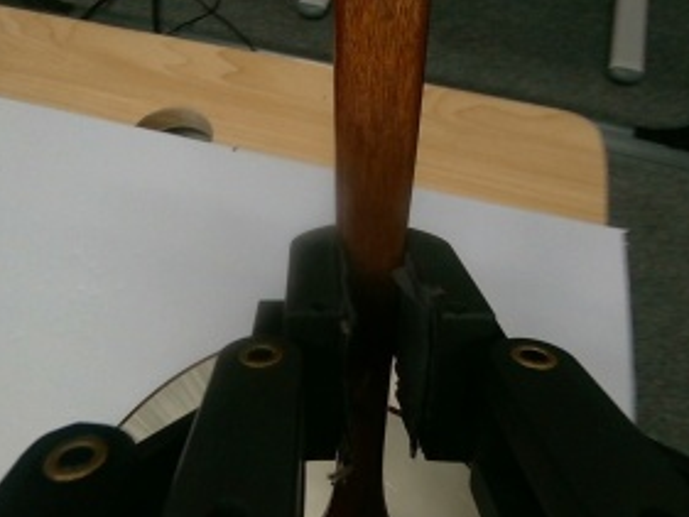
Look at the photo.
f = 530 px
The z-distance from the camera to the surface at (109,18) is 130 cm.
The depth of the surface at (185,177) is 28 cm.
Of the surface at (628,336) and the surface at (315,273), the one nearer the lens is the surface at (315,273).
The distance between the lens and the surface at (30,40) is 35 cm.
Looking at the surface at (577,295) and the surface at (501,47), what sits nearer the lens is the surface at (577,295).
